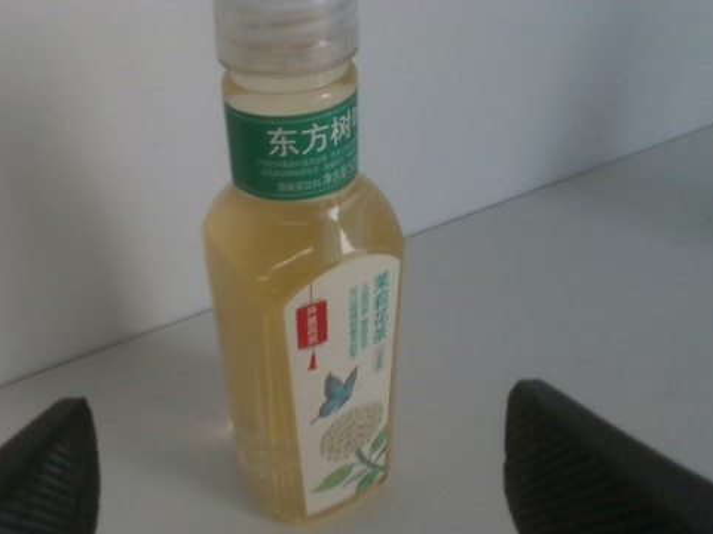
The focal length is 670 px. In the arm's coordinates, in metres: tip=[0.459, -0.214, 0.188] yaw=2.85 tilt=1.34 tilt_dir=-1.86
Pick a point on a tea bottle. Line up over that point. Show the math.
Tea bottle: at (306, 313)
Spot straight below the gripper: below the image
Error right in the image ≈ 0.003 m
Error up in the image ≈ 0.090 m
Image right, in the arm's axes = (cos(yaw), sin(yaw)) = (cos(2.85), sin(2.85)) = (-0.958, 0.287)
Image up, in the arm's axes = (-sin(yaw), cos(yaw)) = (-0.287, -0.958)
Move = error right * image right + error up * image up = 0.003 * (-0.958, 0.287) + 0.090 * (-0.287, -0.958) = (-0.029, -0.085) m
New position = tip + move = (0.459, -0.214) + (-0.029, -0.085) = (0.430, -0.299) m
Distance to move = sqrt((-0.029)^2 + (-0.085)^2) = 0.090 m
Lined up already (within 0.02 m)? 0.090 >= 0.02, so no
